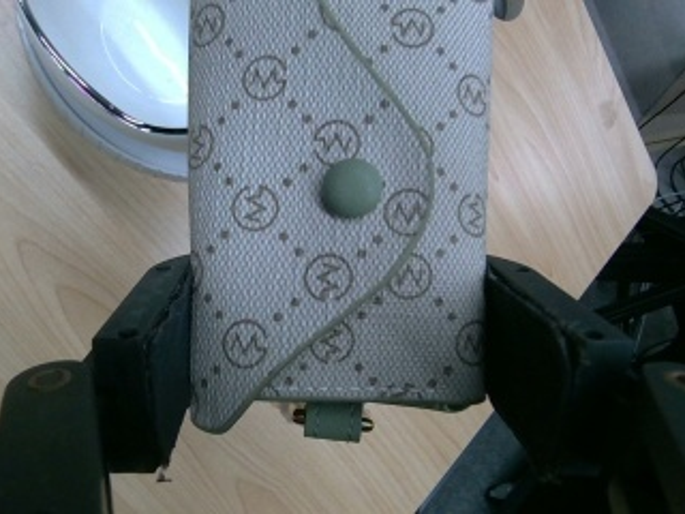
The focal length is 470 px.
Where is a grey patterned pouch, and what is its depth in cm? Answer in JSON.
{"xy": [339, 193], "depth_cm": 8.0}
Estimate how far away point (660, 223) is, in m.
1.101
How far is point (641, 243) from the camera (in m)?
1.146
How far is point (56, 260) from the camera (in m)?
0.229
